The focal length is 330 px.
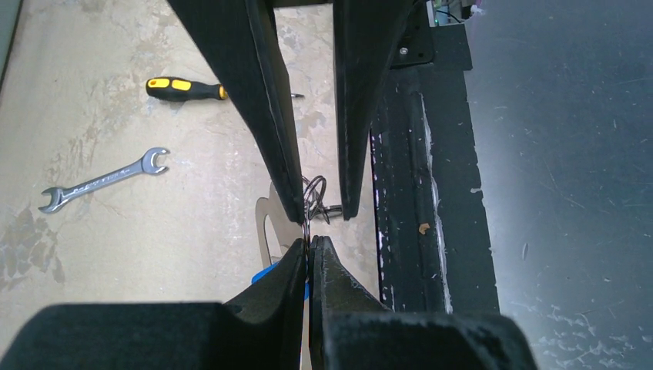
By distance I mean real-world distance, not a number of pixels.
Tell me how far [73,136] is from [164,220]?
188 millimetres

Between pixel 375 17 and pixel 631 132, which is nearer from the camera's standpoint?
pixel 375 17

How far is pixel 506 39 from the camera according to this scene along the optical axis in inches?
15.33

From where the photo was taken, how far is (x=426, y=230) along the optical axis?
34.3 cm

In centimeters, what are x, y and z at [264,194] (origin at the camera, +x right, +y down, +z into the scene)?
(-7.7, 0.8, 38.1)

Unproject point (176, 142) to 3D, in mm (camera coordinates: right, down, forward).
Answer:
(-195, -56, 414)

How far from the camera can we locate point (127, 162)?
1.361 feet

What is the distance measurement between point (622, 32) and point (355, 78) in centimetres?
46.5

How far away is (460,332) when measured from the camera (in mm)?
32

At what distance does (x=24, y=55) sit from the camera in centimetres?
48.6

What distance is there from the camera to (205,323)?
3.2cm

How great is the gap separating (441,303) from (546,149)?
0.20 meters

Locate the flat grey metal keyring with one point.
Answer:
[266, 223]

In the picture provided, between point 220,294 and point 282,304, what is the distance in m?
0.31

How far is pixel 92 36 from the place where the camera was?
48.1 centimetres

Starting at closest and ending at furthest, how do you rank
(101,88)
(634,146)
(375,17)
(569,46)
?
(375,17) < (634,146) < (569,46) < (101,88)

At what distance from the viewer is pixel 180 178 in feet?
1.31

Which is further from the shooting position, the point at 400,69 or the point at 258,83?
the point at 400,69
